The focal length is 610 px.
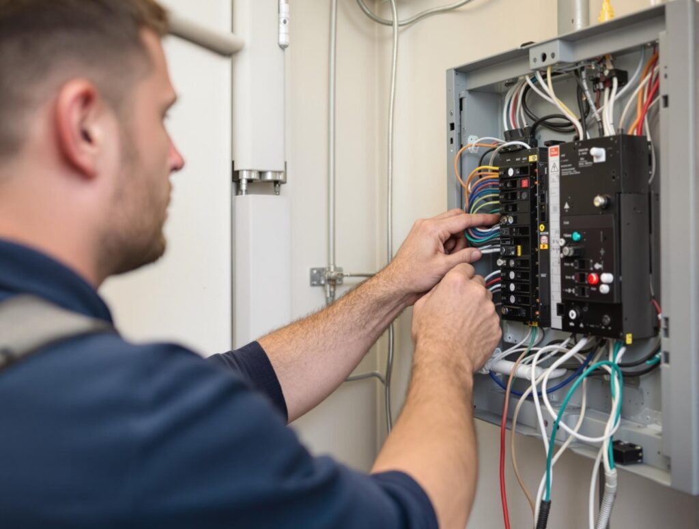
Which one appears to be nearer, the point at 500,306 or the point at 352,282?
the point at 500,306

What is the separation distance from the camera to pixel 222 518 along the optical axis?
0.52 m

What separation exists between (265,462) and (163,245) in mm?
377

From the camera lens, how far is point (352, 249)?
1.86m

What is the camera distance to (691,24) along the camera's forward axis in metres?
0.92

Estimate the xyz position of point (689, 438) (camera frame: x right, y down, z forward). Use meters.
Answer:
(0.52, 0.27, 0.94)

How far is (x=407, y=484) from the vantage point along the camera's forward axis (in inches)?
25.8

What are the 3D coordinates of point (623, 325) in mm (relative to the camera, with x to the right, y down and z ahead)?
(451, 100, 1009)

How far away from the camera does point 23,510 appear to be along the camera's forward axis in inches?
18.6

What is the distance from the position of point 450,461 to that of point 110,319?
0.42 meters

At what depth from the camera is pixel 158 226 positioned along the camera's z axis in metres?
0.77

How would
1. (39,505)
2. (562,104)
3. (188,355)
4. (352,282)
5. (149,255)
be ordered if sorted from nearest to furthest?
(39,505) → (188,355) → (149,255) → (562,104) → (352,282)

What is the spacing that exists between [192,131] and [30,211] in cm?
88

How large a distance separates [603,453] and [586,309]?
0.79ft

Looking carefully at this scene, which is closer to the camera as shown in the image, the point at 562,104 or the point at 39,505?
the point at 39,505

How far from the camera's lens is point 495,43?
1.54 m

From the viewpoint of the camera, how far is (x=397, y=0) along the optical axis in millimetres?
1822

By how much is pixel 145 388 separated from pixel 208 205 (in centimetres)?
105

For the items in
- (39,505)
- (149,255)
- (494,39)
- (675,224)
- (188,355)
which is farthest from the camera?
(494,39)

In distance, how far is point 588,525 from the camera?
1312mm

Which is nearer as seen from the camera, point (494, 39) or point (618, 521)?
point (618, 521)

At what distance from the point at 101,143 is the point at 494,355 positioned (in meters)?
0.91

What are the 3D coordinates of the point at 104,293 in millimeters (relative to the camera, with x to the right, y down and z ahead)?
(-527, 62, 1319)
